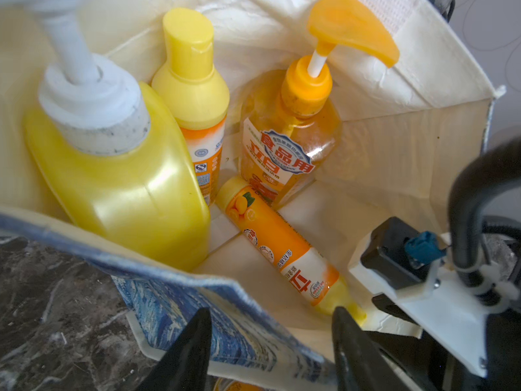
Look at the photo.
**how should u move the fingers to reach the upright small bottle at [194, 88] (side, height, depth)
Tell me briefly.**
Go 4.8 cm left, 8.2 cm up and 8.9 cm forward.

**What's the approach distance from the fingertips to the amber pump bottle at [285, 142]? Tell me briefly.**
The amber pump bottle at [285, 142]: 14.1 cm.

**Forward gap along the tool axis between gripper tips and the big yellow bottle at [123, 189]? Tell me briefly.**
The big yellow bottle at [123, 189] is 4.0 cm ahead.

**Follow the gripper's pointing line: does it get within 4.5 cm of the big yellow bottle at [123, 189]?**
no

